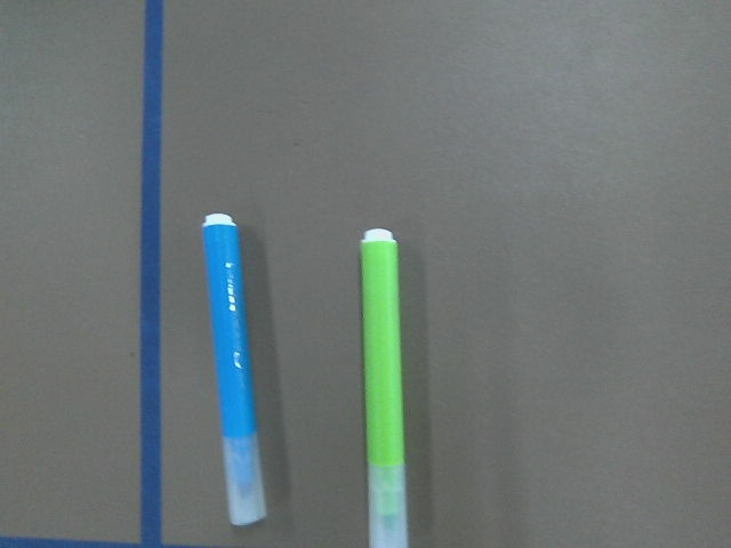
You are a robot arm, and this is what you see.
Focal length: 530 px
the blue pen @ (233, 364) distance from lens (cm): 22.9
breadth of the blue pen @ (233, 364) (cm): 1.4
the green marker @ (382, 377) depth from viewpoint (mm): 219
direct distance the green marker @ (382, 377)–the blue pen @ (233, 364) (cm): 6.5
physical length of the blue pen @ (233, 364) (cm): 13.6
